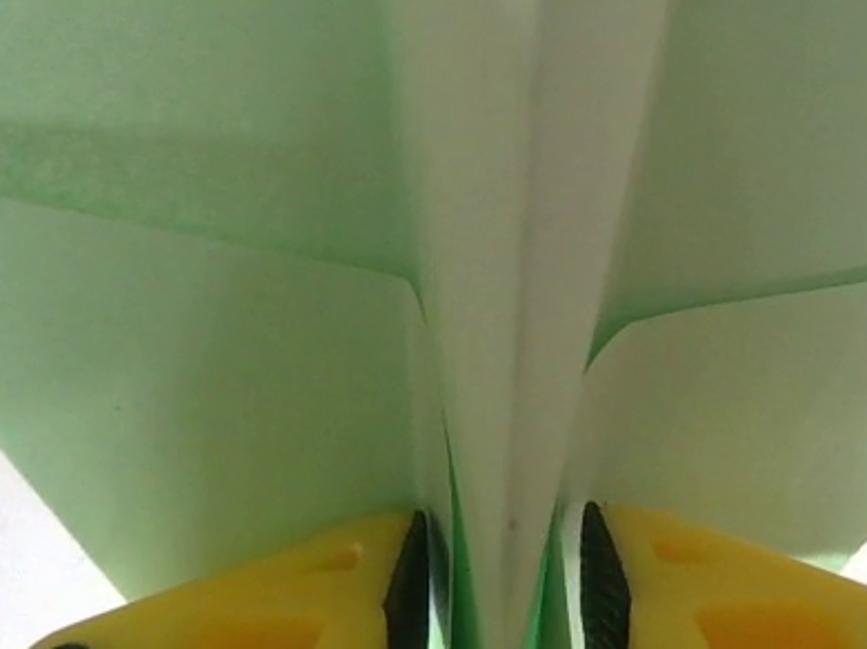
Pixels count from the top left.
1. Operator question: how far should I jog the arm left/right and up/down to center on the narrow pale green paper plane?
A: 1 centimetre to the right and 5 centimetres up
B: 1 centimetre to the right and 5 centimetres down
A
